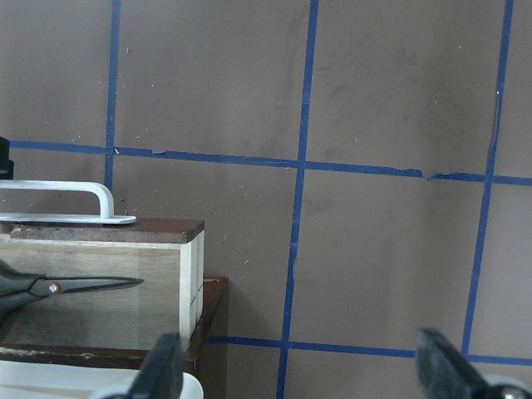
**Question:** Tell me whether the jaws would still fall short of the scissors located at (21, 288) once pushed 10cm along their axis. Format: JSON
**Answer:** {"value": true}

**Question:** How far left or right of the fingertips is the scissors located at (21, 288) (cm)? Roughly is fine. Format: JSON Count right as positive.
**Answer:** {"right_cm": -25}

